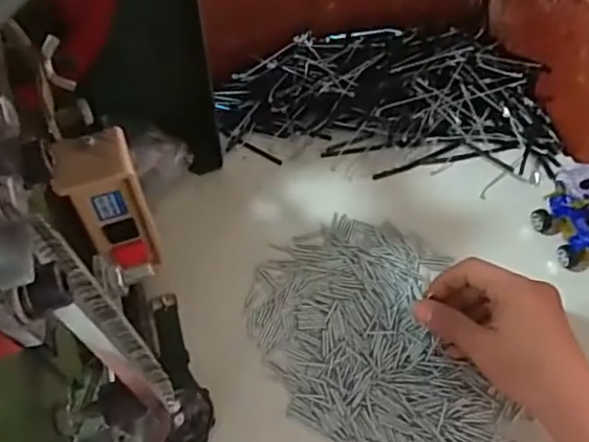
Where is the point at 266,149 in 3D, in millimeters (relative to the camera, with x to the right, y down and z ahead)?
(-27, -70, 586)

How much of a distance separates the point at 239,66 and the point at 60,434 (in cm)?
40.8

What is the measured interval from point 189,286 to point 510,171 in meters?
0.313

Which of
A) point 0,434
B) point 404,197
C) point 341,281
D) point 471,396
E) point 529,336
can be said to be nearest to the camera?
point 0,434

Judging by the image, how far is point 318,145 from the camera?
1.926 ft

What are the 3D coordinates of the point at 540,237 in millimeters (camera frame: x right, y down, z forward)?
(216, 14, 528)

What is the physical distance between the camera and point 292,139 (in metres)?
0.590

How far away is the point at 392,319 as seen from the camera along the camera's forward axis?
0.482 m

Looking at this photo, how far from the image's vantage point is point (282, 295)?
49.9 cm

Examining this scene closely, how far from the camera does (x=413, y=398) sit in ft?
1.457

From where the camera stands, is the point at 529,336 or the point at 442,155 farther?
the point at 442,155

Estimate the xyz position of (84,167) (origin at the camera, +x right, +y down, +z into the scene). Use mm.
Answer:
(-130, -33, 372)

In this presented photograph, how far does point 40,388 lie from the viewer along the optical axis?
27.3 cm

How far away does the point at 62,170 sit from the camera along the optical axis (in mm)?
368

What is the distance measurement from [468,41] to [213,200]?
291mm

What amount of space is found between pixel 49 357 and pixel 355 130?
1.232 ft

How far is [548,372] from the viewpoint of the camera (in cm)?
38.0

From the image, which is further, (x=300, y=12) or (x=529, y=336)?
(x=300, y=12)

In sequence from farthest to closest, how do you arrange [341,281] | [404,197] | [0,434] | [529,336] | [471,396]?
1. [404,197]
2. [341,281]
3. [471,396]
4. [529,336]
5. [0,434]

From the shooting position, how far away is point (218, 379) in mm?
458

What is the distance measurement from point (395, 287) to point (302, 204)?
0.117 metres

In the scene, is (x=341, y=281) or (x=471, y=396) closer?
(x=471, y=396)

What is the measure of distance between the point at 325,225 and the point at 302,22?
8.07 inches
